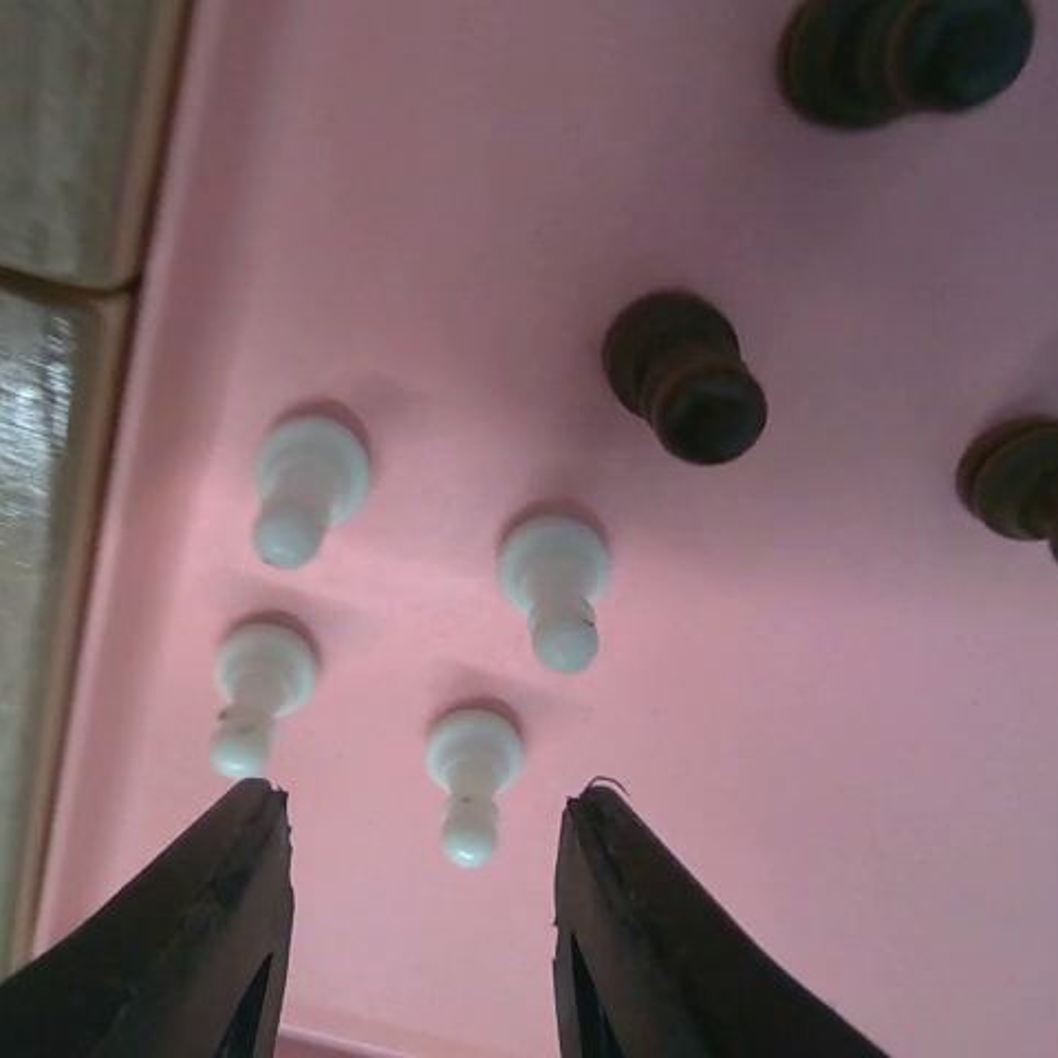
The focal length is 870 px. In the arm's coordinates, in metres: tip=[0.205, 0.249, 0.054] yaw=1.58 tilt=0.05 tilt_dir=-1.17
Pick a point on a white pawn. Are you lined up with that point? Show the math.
White pawn: at (477, 748)
Spot straight below the gripper: (446, 631)
Error right in the image ≈ 0.005 m
Error up in the image ≈ -0.018 m
Image right, in the arm's axes = (cos(yaw), sin(yaw)) = (cos(1.58), sin(1.58)) = (-0.009, 1.000)
Image up, in the arm's axes = (-sin(yaw), cos(yaw)) = (-1.000, -0.009)
Move = error right · image right + error up · image up = 0.005 · (-0.009, 1.000) + (-0.018) · (-1.000, -0.009) = (0.018, 0.005) m
Target = tip + move = (0.205, 0.249) + (0.018, 0.005) = (0.223, 0.254) m
Length of the move = √(0.018² + 0.005²) = 0.019 m
Lined up (within 0.02 m)? 0.019 < 0.02, so yes
